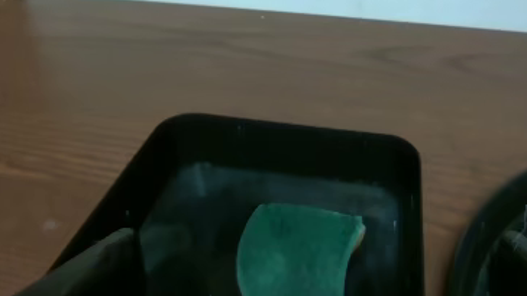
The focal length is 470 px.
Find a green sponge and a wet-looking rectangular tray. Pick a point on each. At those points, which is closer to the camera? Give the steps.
Green sponge: at (301, 240), depth ≈ 26.6 cm
Wet-looking rectangular tray: at (217, 166), depth ≈ 36.2 cm
Comparison: 26.6 < 36.2
Closer to the camera: green sponge
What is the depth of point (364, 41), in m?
0.56
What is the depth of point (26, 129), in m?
0.40
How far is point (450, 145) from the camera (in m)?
0.39
